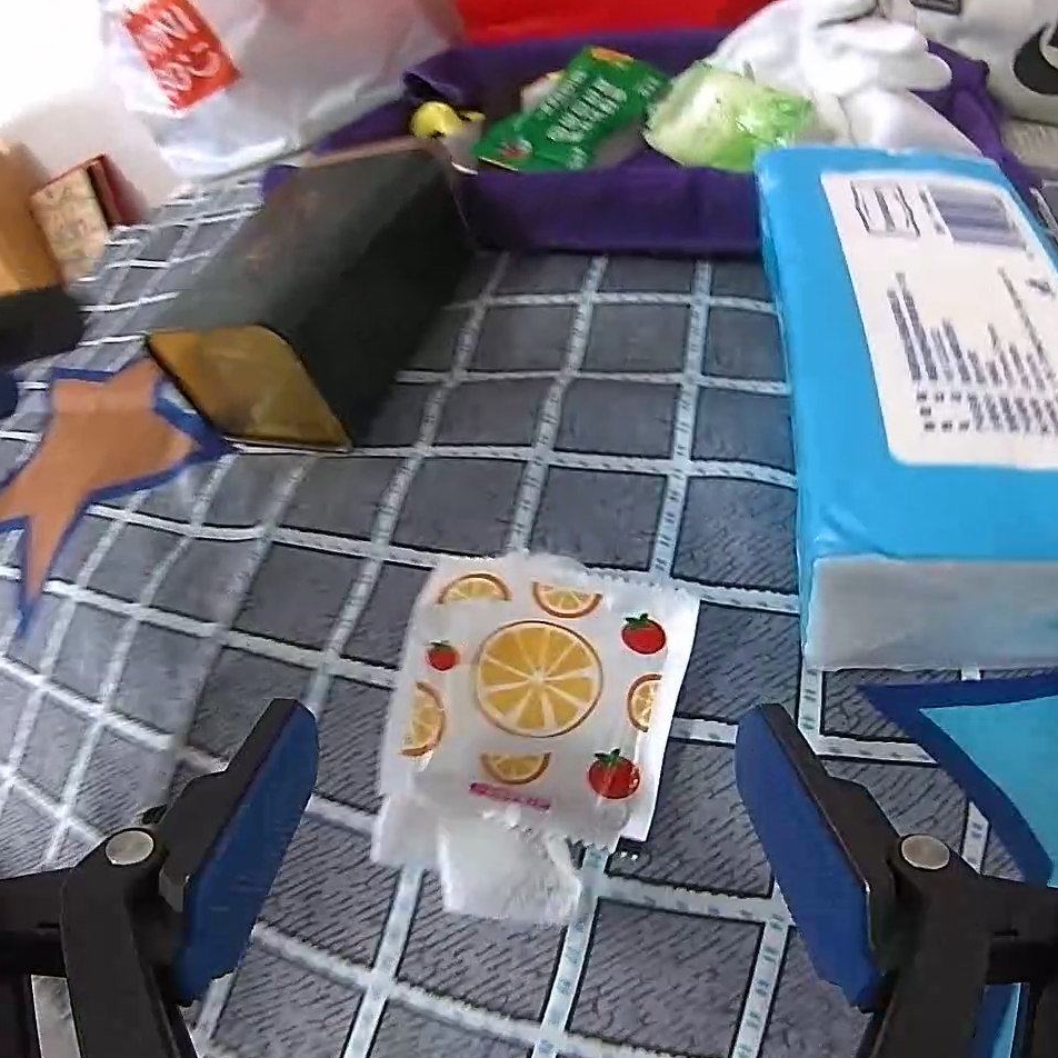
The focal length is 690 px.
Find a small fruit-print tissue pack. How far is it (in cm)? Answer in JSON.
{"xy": [541, 676], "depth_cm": 15.2}
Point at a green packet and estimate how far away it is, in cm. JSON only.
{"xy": [602, 93], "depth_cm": 30.4}
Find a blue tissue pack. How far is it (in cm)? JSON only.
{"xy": [986, 505], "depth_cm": 10.7}
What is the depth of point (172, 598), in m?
0.215
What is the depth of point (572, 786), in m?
0.144
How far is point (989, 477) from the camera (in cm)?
10.9
